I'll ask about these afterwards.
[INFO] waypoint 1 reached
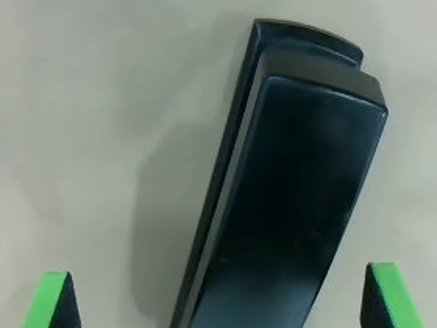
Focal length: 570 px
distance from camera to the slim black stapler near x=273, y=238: 125 millimeters
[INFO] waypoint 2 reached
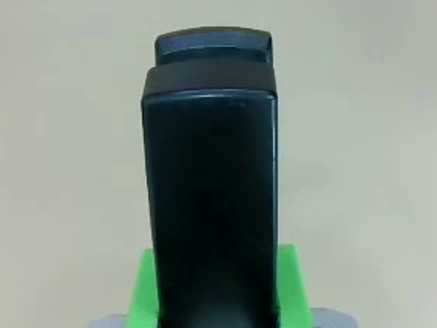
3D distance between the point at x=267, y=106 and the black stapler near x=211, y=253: 33 millimeters
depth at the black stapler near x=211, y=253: 115 millimeters
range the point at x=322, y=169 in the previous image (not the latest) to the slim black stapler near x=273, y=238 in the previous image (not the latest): 20 millimeters
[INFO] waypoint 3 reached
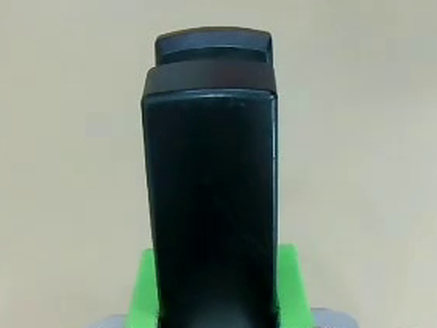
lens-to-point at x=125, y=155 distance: 380 millimeters
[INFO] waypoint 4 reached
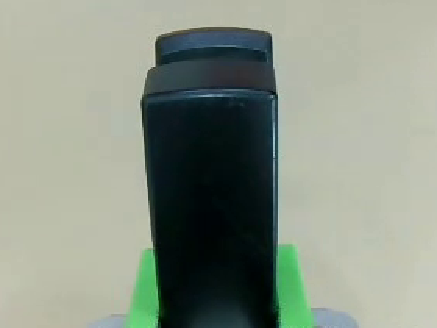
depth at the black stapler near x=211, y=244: 114 millimeters
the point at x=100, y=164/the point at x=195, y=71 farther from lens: the point at x=100, y=164
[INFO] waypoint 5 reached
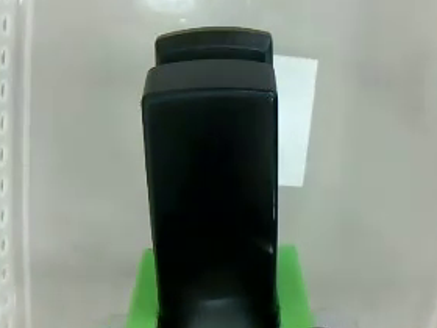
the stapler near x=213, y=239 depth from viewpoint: 114 millimeters
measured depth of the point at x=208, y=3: 204 millimeters
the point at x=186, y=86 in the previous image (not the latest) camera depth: 104 millimeters
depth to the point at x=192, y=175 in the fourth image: 109 millimeters
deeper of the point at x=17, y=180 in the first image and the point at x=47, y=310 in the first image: the point at x=17, y=180 in the first image
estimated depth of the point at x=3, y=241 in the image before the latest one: 380 millimeters
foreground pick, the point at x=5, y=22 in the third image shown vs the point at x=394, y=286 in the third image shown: the point at x=5, y=22 in the third image shown
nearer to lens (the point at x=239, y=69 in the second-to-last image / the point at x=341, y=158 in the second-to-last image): the point at x=239, y=69 in the second-to-last image
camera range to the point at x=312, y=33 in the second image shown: 363 millimeters
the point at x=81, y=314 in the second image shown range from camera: 386 millimeters
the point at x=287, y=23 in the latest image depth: 208 millimeters
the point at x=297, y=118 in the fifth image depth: 217 millimeters
